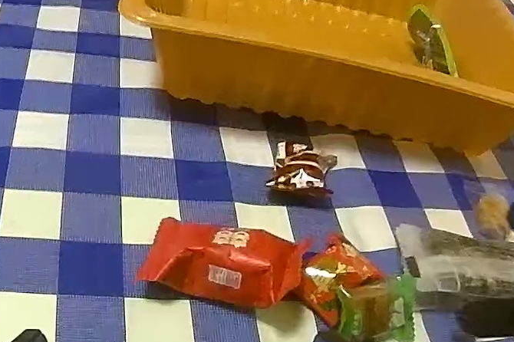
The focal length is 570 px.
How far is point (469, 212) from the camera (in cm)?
30.5
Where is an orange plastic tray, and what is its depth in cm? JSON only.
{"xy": [275, 11], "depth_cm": 42.1}
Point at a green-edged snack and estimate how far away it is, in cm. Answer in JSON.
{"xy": [378, 309], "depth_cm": 23.1}
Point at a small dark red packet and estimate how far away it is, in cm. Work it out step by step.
Position in the image: (245, 267)
Endpoints: (151, 246), (299, 278)
Apparent size = √((299 − 151)² + (278 − 246)²) = 151 px
Actual size ≈ 6.3 cm
Depth = focal length × actual size ÷ apparent size = 570 × 6.3 ÷ 151 = 23.8 cm
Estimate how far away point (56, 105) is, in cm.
30.3
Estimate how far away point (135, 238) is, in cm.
25.5
